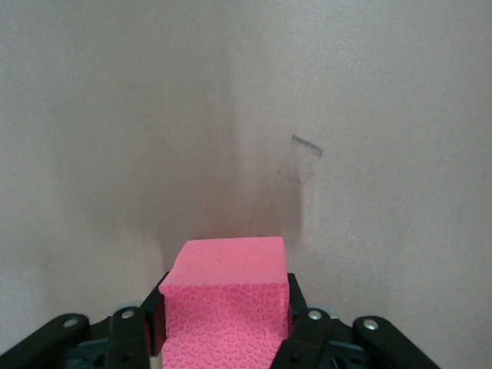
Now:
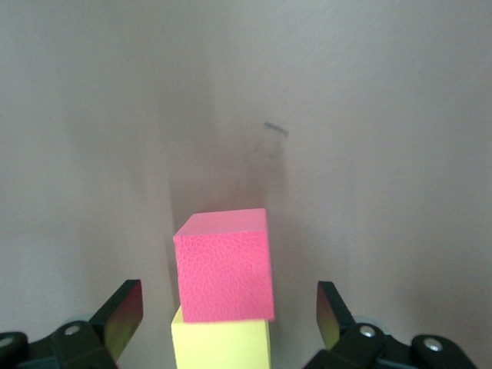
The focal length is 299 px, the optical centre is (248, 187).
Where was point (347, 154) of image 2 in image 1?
[395, 184]
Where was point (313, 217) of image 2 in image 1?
[344, 259]
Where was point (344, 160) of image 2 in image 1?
[390, 191]
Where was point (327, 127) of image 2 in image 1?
[372, 147]
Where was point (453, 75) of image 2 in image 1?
out of view
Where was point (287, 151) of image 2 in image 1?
[319, 175]
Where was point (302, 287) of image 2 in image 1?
hidden
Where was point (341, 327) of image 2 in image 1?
on the gripper
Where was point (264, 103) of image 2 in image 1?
[294, 111]
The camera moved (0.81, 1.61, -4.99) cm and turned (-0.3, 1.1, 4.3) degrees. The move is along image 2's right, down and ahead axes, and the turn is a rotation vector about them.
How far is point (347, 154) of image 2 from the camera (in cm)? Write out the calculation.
Same point in image 1: (395, 184)
Lens distortion: small
With the camera's turn undone = (395, 184) rotated by (0.3, -1.1, -4.3) degrees = (387, 172)
Disparity in x = 387 - 347 = 40 px
Pixels from centre = 387 - 248 = 139 px
Depth = (focal length * move right - pixels from centre * move ahead) / disparity = (299 * 0.81 - 139 * (-4.99)) / 40 = (242.19 - (-693.61)) / 40 = 935.8 / 40 = 23.4 cm
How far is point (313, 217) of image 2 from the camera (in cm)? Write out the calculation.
Same point in image 1: (344, 259)
Lens distortion: small
With the camera's turn undone = (344, 259) rotated by (0.3, -1.1, -4.3) degrees = (343, 250)
Disparity in y = 250 - 217 = 33 px
Pixels from centre = 250 - 187 = 63 px
Depth = (focal length * move down - pixels from centre * move ahead) / disparity = (299 * 1.61 - 63 * (-4.99)) / 33 = (481.39 - (-314.37)) / 33 = 795.76 / 33 = 24.1 cm
